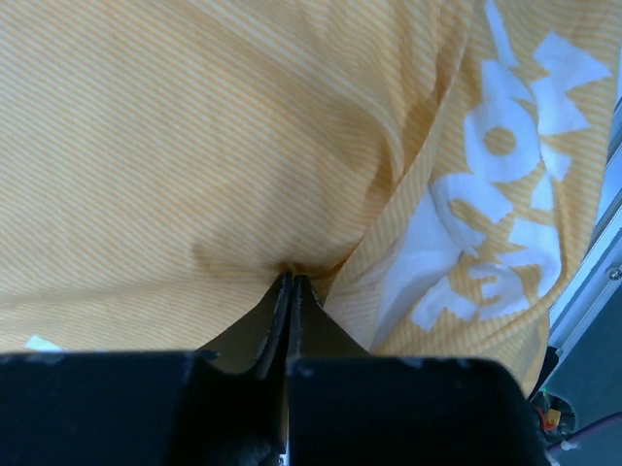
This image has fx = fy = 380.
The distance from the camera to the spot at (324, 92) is 124 millimeters.
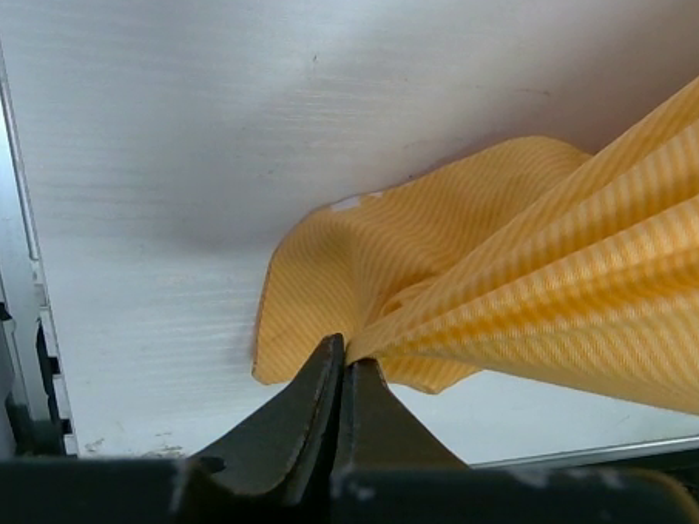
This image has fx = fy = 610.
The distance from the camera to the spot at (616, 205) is 133 millimeters.
